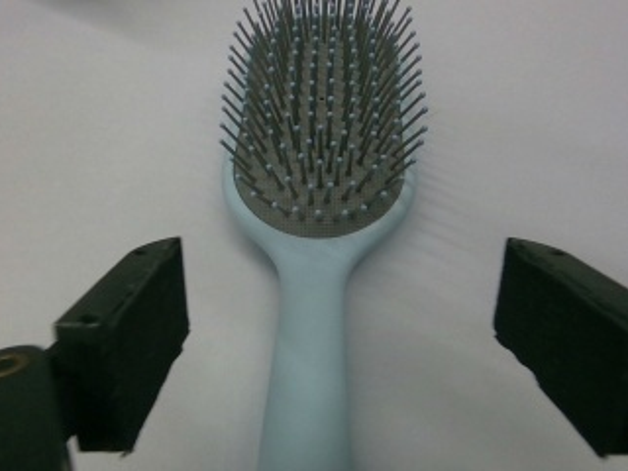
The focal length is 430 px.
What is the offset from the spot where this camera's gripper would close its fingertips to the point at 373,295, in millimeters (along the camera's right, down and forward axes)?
(15, 15, 42)

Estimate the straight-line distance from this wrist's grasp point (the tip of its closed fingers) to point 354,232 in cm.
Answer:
4.1

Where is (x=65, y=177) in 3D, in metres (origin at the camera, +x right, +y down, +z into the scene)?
(-0.104, -0.024, 0.176)

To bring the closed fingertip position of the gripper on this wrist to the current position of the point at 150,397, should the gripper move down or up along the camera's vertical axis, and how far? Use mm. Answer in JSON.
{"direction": "down", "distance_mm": 22}

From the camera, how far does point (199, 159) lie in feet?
0.588

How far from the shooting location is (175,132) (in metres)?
0.185

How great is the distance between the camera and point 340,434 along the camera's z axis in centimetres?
12.5

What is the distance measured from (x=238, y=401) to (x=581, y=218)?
5.70 inches

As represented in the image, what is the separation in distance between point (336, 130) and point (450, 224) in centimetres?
5.7

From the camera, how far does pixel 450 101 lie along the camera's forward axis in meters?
0.191

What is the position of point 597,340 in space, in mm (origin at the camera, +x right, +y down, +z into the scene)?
(45, 17, 68)

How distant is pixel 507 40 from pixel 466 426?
0.176 m

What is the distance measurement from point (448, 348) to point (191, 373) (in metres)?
0.088

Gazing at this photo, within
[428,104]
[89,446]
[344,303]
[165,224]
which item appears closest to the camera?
[89,446]

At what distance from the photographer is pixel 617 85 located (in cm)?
19.4

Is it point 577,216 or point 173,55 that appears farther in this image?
point 173,55

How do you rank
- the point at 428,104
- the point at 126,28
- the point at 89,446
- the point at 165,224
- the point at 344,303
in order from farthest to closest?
the point at 126,28
the point at 428,104
the point at 165,224
the point at 344,303
the point at 89,446

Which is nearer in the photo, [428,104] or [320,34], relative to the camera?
[320,34]

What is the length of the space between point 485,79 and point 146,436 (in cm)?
19.9

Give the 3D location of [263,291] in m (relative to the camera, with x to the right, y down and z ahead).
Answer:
(-0.018, 0.020, 0.155)

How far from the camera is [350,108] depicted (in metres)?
0.155

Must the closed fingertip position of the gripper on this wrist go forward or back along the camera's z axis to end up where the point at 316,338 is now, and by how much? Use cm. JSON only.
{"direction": "forward", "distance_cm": 2.3}

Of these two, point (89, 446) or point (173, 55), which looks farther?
point (173, 55)

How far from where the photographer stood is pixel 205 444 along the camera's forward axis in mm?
135

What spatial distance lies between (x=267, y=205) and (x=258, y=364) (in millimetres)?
55

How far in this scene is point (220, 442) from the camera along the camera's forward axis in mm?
135

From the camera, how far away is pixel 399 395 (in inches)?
5.54
